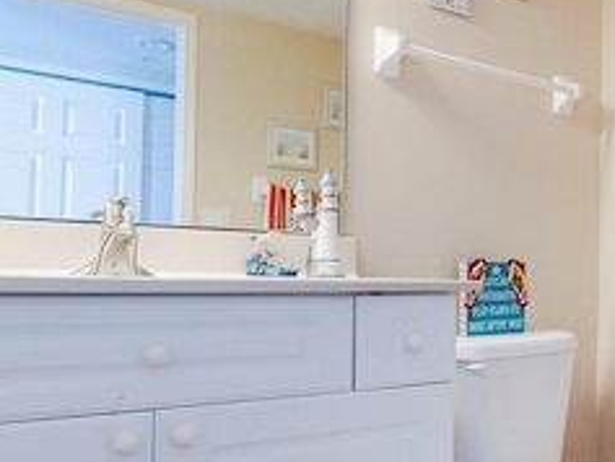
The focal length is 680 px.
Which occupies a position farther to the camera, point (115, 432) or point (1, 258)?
point (1, 258)

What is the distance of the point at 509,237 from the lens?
1.90 meters

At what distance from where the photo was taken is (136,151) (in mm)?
1560

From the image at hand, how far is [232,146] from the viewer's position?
1.63 m

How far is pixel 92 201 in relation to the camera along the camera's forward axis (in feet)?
4.99

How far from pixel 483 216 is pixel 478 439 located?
0.64 metres

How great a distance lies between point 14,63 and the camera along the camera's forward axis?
1.51 meters

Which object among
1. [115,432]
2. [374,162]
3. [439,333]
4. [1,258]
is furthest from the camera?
[374,162]

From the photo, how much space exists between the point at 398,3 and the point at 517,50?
41cm

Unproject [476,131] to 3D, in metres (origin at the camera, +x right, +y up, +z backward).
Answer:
(0.49, 0.28, -1.88)

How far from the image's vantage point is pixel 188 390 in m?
1.05

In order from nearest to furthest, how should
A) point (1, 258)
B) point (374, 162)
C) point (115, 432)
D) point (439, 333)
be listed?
point (115, 432), point (439, 333), point (1, 258), point (374, 162)

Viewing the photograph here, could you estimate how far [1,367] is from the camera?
97 centimetres

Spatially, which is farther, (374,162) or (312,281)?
(374,162)

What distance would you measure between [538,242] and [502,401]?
58cm

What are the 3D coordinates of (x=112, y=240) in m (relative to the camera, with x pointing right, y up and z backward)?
(-0.30, -0.02, -1.28)

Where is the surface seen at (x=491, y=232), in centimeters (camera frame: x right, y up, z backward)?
(53, 0, -188)

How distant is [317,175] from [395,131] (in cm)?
25

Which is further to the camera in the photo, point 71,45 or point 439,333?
point 71,45

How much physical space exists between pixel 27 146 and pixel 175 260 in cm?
34

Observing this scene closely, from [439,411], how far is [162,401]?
47 cm

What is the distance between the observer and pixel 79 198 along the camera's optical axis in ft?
4.97

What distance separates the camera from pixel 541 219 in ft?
6.39
